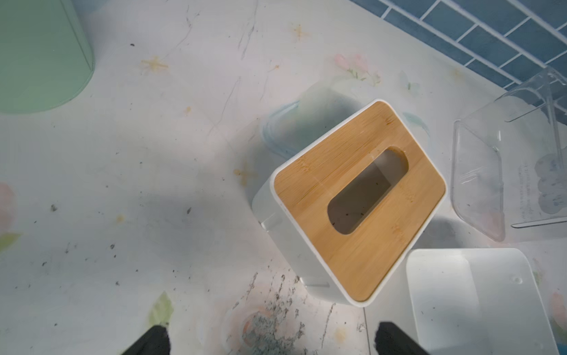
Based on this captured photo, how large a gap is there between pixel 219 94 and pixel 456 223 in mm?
347

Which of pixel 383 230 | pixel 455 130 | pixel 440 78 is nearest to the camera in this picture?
pixel 383 230

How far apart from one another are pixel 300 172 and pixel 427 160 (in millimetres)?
151

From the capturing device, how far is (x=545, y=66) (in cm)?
49.5

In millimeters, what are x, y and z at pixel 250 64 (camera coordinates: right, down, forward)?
(-40, -122, 277)

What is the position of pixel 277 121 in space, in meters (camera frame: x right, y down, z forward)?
(-0.008, -0.057, 0.264)

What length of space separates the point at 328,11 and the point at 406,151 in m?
0.250

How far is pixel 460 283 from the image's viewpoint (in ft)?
0.954

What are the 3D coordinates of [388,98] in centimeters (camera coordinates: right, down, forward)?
(15.3, -10.6, 35.5)

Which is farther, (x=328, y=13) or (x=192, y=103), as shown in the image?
(x=328, y=13)

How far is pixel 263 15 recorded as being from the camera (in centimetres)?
31.3

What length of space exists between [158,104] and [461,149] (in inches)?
17.14

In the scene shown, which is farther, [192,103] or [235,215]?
[192,103]

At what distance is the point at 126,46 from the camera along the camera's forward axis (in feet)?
0.744

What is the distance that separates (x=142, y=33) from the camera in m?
0.238

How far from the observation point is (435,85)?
1.369 feet

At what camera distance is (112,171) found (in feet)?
0.604

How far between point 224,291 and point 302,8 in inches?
14.21

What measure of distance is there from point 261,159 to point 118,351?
0.606ft

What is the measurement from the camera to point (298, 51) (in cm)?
31.5

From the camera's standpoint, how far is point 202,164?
0.214 metres

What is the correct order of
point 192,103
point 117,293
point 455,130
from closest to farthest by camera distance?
point 117,293 < point 192,103 < point 455,130

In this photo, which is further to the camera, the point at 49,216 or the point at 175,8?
the point at 175,8
